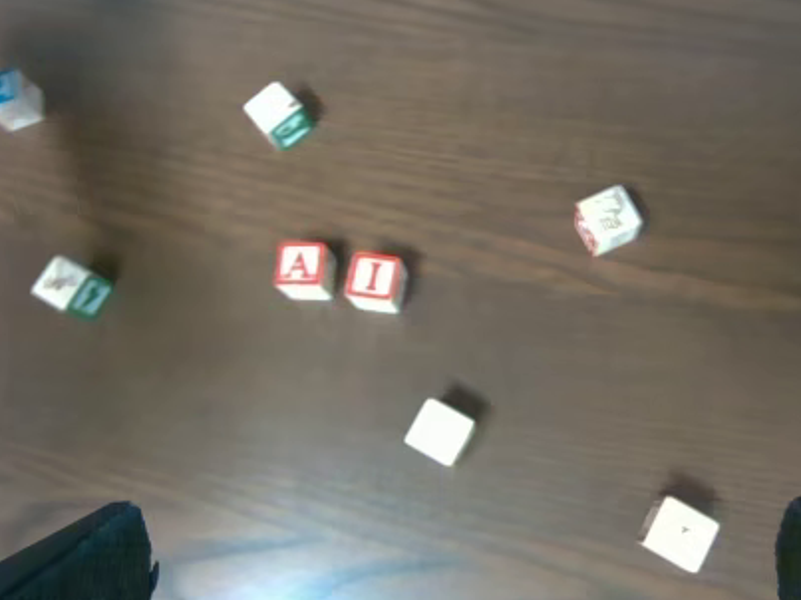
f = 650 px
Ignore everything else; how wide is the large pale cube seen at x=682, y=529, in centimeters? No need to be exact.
4 cm
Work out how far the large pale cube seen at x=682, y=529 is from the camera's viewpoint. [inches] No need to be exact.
14 in
